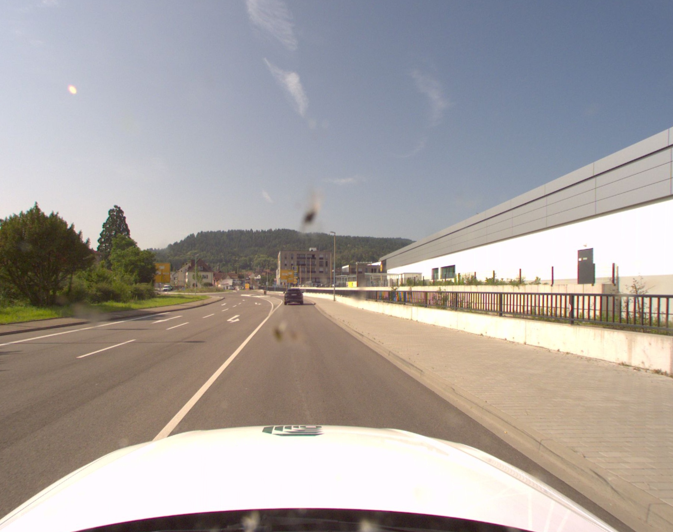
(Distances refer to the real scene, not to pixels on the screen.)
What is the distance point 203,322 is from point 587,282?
22.2m

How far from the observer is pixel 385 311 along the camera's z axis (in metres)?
20.9

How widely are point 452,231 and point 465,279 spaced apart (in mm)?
11728

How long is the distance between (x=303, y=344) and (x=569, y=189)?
893 inches

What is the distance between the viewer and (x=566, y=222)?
2555 centimetres

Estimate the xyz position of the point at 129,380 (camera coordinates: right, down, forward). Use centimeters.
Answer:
(-357, 194, 568)

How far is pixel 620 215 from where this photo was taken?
21.6m

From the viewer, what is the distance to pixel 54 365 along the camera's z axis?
685 cm

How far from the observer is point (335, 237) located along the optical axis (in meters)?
43.5

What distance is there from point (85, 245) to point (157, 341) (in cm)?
1547

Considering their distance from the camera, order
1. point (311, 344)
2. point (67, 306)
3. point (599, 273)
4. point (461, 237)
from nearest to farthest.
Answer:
1. point (311, 344)
2. point (67, 306)
3. point (599, 273)
4. point (461, 237)

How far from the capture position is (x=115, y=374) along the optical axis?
243 inches

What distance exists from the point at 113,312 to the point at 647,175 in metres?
29.6

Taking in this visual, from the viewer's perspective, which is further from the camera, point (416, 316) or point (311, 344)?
point (416, 316)

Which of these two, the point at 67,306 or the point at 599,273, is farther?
the point at 599,273

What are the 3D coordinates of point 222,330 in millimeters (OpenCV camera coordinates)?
(-4520, 2472, 13551)

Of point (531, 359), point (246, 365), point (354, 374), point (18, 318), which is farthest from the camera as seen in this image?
point (18, 318)

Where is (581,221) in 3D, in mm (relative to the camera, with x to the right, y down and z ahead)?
(14394, -2520, 24358)

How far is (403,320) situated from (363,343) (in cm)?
651

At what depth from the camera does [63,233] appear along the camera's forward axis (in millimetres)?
18383

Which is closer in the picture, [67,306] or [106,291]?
[67,306]

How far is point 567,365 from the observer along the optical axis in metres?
7.10

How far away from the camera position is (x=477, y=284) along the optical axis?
30997mm
